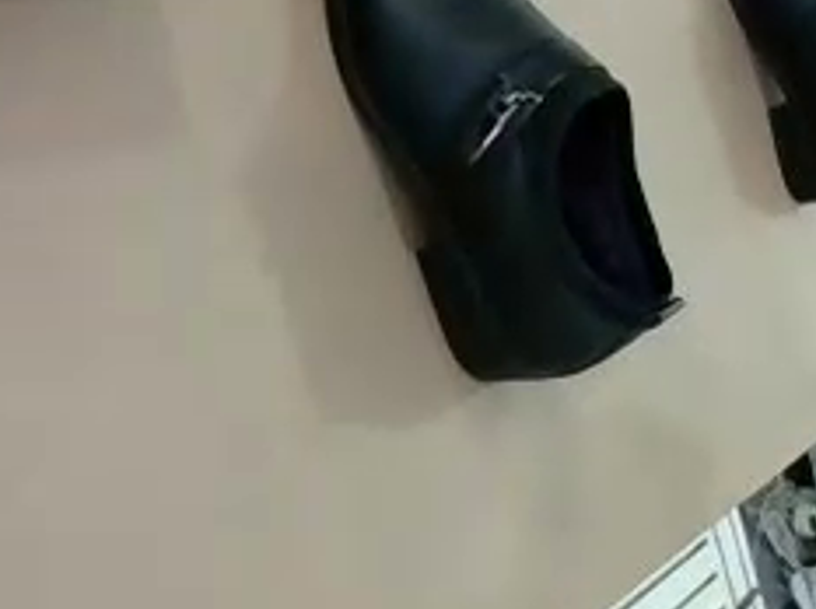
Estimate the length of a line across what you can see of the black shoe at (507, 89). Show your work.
Actual span ≈ 10.4 cm
Opposite edges: (375, 143), (586, 58)
Span in the image = √((586 - 375)² + (143 - 58)²) = 227 px
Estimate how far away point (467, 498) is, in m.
0.592
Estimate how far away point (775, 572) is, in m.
2.646
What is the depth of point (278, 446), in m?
0.507
